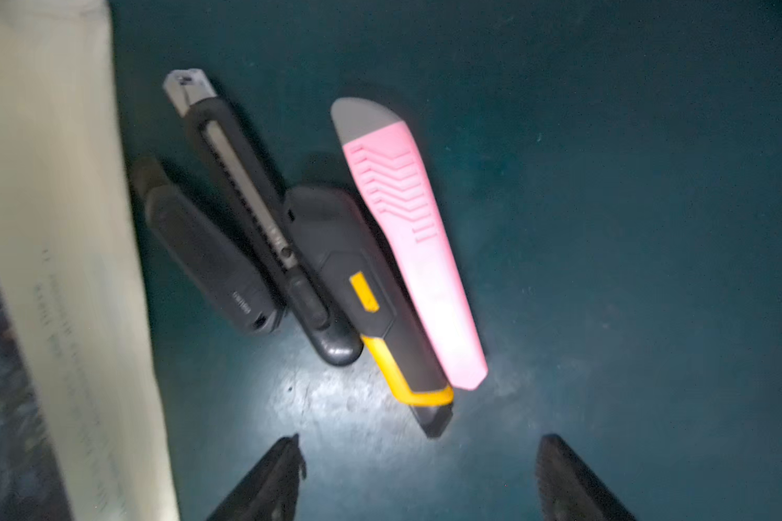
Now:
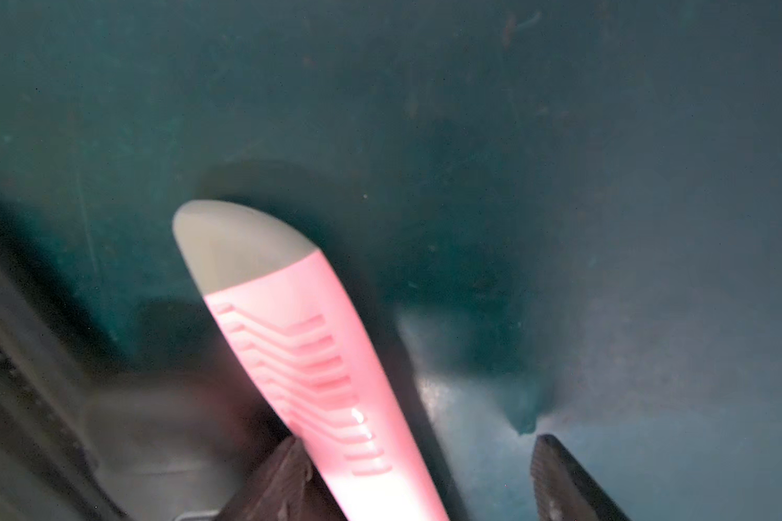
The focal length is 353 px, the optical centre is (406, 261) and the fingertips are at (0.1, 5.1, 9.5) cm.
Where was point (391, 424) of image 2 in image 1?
[435, 214]
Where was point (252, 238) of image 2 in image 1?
[378, 110]
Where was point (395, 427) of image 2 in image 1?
[436, 216]
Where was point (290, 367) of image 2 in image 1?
[390, 179]
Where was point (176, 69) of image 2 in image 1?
[342, 35]
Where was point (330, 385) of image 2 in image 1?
[410, 188]
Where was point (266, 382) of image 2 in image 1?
[373, 191]
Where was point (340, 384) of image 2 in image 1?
[415, 187]
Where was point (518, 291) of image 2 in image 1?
[502, 154]
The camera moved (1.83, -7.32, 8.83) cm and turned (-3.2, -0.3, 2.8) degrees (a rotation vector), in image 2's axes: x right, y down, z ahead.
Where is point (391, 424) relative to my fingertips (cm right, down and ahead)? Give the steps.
Match in image 1: (435, 214)
Lens distortion: small
Corrected for the turn = (435, 214) rotated by (3.2, 0.3, -2.8) degrees = (434, 192)
Disparity in y = 192 - 424 = -232 px
Pixels from centre = 192 - 261 = -69 px
Depth = (focal length * move down - pixels from centre * move ahead) / disparity = (353 * (-7.32) - (-69) * 8.83) / (-232) = (-2583.96 - (-609.27)) / (-232) = -1974.69 / (-232) = 8.5 cm
Right of the camera ~ -0.3 cm
Down from the camera ~ 3.7 cm
Offset = (right, down, depth) - fingertips = (-0.3, 3.7, 8.5) - (0.1, 5.1, 9.5) = (-0.4, -1.4, -1.0) cm
Would closing now pinch that exact spot? maybe
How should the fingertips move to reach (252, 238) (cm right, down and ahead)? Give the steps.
Match in image 1: (378, 110)
Lens distortion: small, but non-square pixels can throw off triangulation
Depth by eye ~ 7.9 cm
Right of the camera = (x - centre x) * depth / focal length = (252 - 406) * 7.9 / 353 = -3.4 cm
Down from the camera = (y - centre y) * depth / focal length = (238 - 261) * 7.9 / 353 = -0.5 cm
Offset = (right, down, depth) - fingertips = (-3.4, -0.5, 7.9) - (0.1, 5.1, 9.5) = (-3.5, -5.6, -1.6) cm
Would closing now pinch that exact spot? no
